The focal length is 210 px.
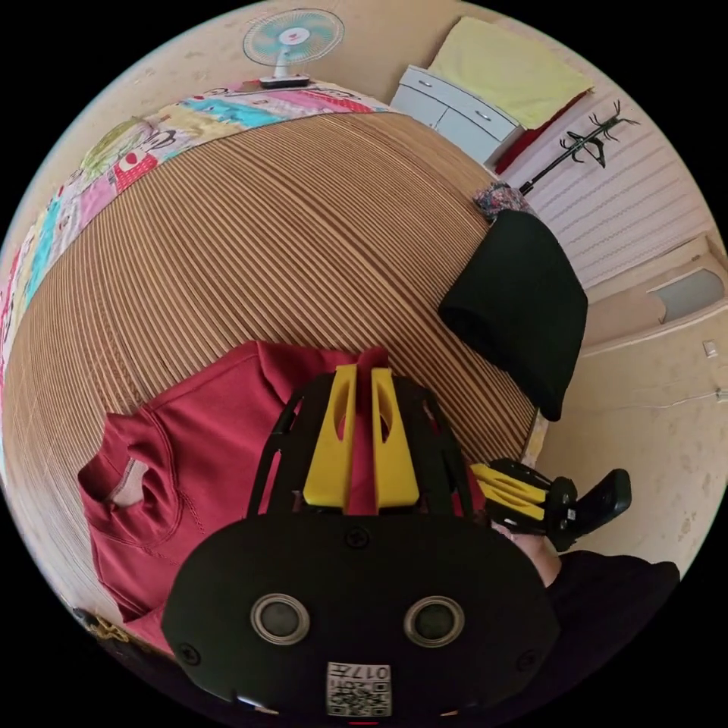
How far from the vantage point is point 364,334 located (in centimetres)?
26.9
